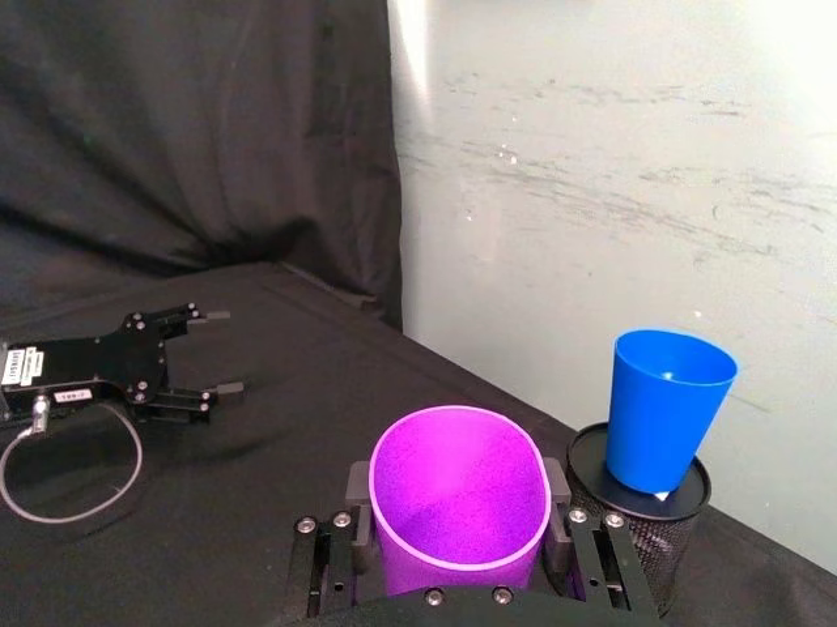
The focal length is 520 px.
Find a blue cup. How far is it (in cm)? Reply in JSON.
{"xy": [649, 404], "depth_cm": 27.1}
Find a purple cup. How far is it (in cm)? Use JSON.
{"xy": [458, 473], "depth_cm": 17.0}
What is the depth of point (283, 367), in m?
0.583
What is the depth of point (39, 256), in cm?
67.2
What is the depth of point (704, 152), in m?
0.583
